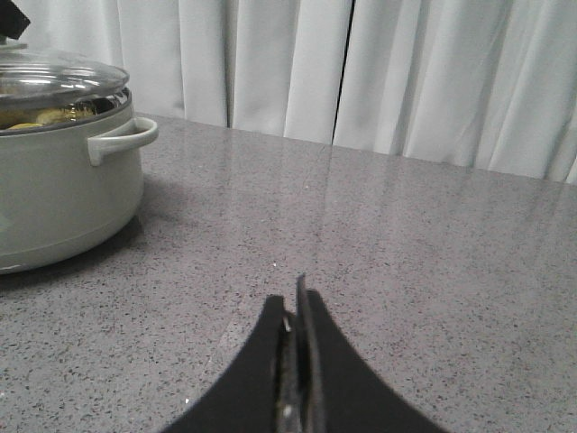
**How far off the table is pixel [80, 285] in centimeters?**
It's 0.0 cm up.

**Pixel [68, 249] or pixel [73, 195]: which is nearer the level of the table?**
Pixel [68, 249] is lower.

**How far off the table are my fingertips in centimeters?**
I'd estimate 17.0 cm.

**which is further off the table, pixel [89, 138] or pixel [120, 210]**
It's pixel [89, 138].

